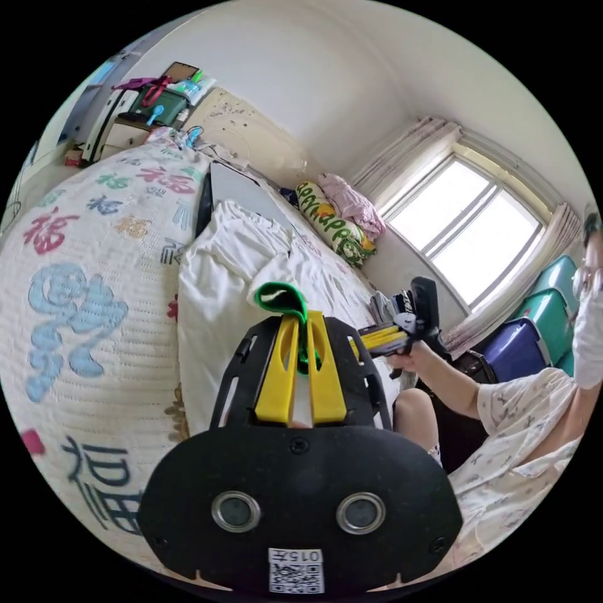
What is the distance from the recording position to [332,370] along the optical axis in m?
0.078

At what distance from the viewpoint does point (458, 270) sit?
148.9 centimetres

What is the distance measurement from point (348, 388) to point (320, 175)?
2432 millimetres

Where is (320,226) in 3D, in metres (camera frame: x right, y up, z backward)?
(0.148, 0.788, -1.619)

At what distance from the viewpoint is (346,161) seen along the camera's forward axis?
2094 millimetres

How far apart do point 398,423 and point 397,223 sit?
2.424 m

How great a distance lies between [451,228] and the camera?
1.531 meters

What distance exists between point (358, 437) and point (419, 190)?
288.9cm

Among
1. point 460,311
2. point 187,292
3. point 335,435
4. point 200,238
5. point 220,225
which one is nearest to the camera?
point 335,435

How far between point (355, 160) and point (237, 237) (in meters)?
2.842

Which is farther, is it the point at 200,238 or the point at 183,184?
the point at 183,184

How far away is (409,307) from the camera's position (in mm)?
880

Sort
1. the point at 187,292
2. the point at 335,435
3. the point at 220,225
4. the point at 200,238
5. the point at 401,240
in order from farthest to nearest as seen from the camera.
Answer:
the point at 401,240, the point at 220,225, the point at 200,238, the point at 187,292, the point at 335,435

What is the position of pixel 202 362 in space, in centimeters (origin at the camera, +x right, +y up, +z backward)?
(-13.2, -7.2, -20.0)

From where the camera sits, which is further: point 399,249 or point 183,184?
point 399,249

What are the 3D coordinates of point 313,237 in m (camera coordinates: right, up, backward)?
(0.063, 0.536, -1.304)

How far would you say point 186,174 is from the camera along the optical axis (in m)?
0.539

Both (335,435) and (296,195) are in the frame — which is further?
(296,195)

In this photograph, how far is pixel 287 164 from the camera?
1.858 meters

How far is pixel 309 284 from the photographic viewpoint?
0.571 metres

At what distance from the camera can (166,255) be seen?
0.858 feet

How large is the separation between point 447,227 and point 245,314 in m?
2.416

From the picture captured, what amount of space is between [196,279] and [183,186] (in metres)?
0.511
